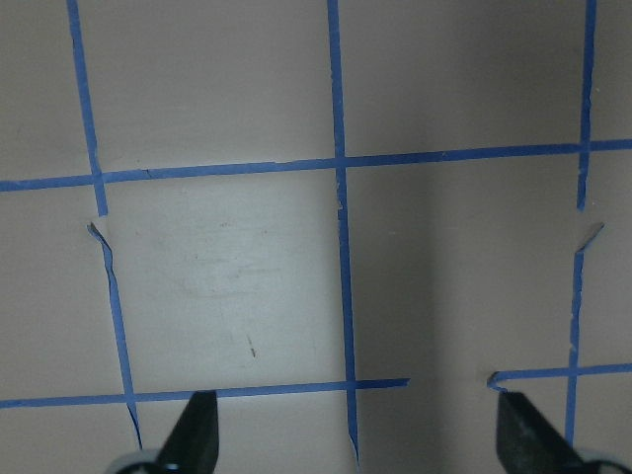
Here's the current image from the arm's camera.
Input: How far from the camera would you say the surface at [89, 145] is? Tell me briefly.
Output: The depth is 45.1 cm.
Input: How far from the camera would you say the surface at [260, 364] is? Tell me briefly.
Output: The depth is 49.6 cm.
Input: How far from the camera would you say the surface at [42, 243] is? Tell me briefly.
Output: The depth is 46.9 cm.
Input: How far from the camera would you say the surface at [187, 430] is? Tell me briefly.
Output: The depth is 12.1 cm.
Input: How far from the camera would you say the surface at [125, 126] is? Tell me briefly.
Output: The depth is 44.7 cm.
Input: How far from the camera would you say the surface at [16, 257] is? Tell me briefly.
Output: The depth is 47.2 cm.
